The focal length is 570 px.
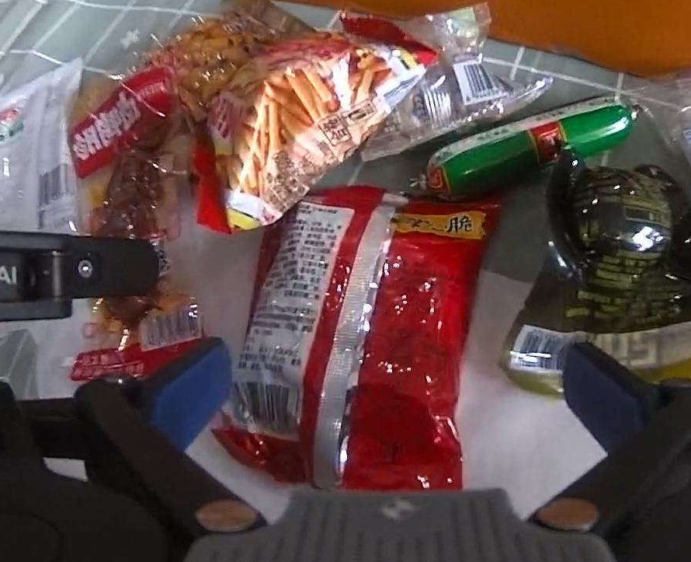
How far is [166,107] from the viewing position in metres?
0.23

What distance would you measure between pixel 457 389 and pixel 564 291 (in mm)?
45

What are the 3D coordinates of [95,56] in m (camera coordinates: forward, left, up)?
(0.293, 0.146, 0.123)

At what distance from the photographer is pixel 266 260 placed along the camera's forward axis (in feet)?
0.70

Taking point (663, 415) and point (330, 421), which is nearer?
point (663, 415)

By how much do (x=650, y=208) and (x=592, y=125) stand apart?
1.70 inches

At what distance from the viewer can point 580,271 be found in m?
0.17

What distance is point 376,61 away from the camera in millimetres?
169

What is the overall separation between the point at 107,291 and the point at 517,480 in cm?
13.6

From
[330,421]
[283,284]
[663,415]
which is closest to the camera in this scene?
[663,415]

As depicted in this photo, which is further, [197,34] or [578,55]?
[197,34]

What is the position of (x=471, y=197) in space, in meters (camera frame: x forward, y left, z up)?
(0.202, -0.045, 0.030)

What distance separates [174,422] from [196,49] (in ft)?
0.63

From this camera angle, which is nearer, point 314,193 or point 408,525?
point 408,525

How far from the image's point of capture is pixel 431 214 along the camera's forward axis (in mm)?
202

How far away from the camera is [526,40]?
0.749 feet

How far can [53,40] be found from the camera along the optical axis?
30.8cm

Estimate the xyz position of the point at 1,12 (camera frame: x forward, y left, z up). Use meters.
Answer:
(0.341, 0.260, 0.185)

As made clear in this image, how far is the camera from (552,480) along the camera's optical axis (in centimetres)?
16.8

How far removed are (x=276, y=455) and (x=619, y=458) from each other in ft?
0.42

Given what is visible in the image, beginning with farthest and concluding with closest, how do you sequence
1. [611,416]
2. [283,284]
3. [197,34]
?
1. [197,34]
2. [283,284]
3. [611,416]

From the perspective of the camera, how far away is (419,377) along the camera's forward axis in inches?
6.50

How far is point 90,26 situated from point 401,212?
24.2 centimetres
